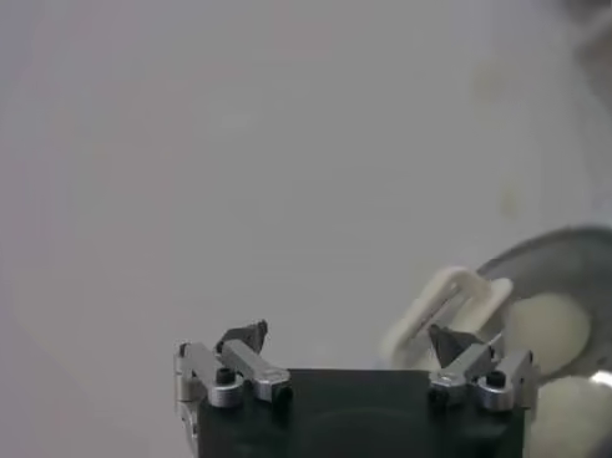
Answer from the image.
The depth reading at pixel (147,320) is 61.4 cm.
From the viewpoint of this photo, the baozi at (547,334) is 37.9 cm away.
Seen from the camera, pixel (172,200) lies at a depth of 64.1 cm.
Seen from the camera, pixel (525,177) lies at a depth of 74.4 cm.
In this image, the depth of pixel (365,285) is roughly 66.7 cm.
